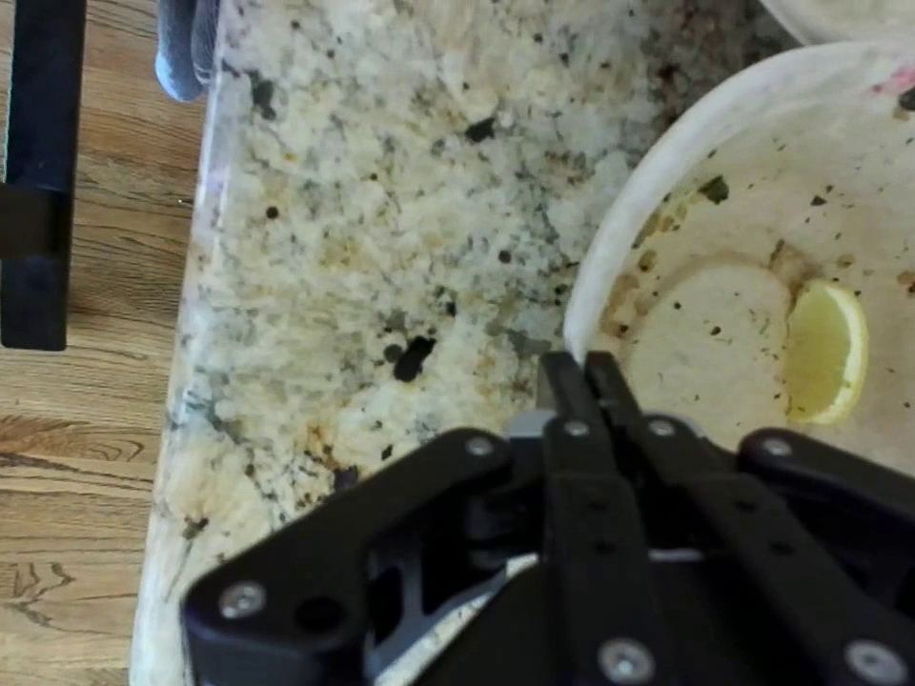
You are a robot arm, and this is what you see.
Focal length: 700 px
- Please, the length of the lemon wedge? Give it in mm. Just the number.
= 49
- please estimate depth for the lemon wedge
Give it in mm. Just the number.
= 240
